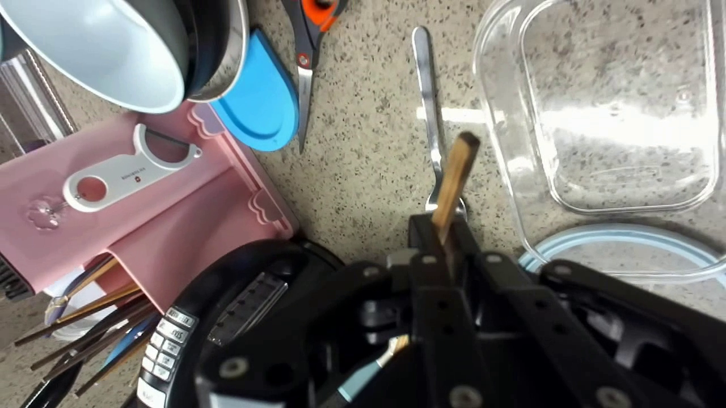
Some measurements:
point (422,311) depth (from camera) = 10 cm.
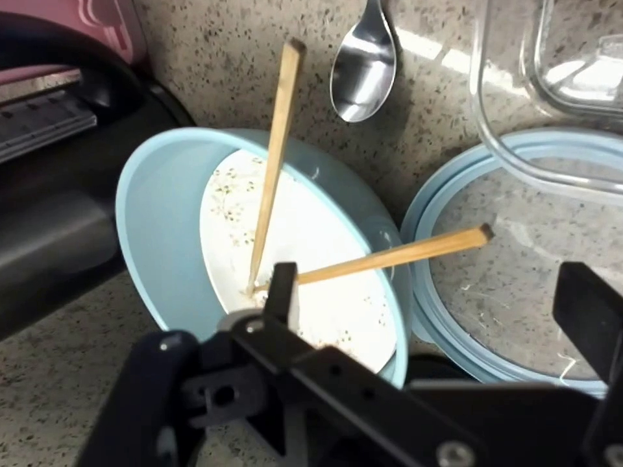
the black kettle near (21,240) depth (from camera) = 31 cm.
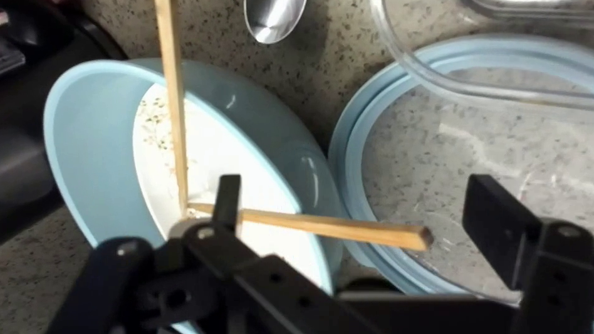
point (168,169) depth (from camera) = 36 cm.
